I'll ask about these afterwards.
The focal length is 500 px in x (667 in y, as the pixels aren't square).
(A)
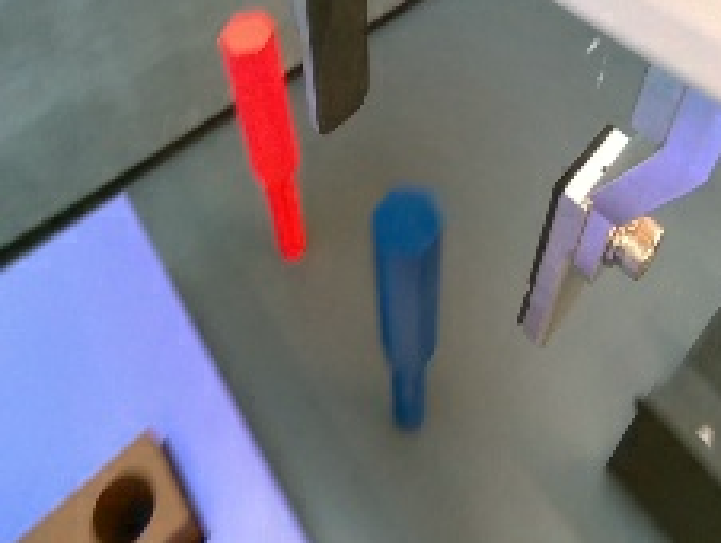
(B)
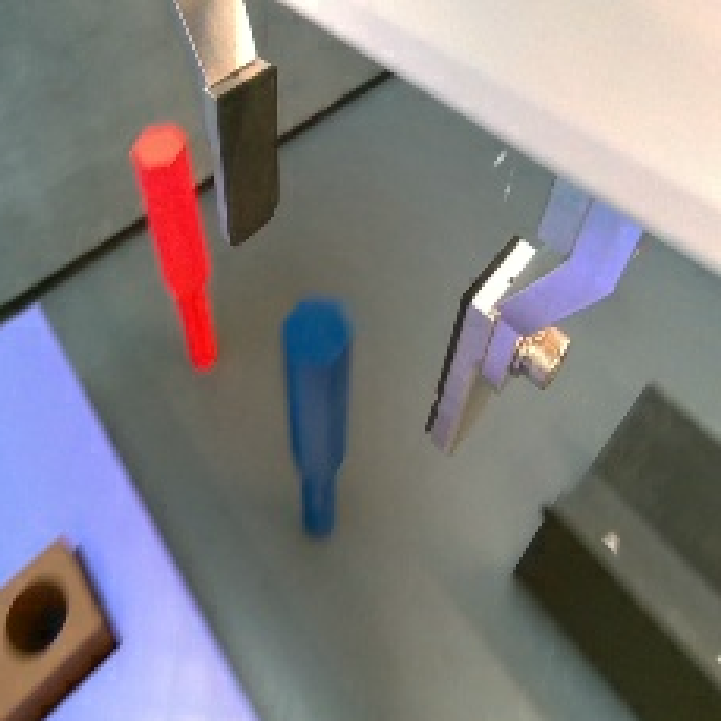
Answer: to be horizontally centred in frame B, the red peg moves right.
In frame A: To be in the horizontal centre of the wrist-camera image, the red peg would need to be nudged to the right.
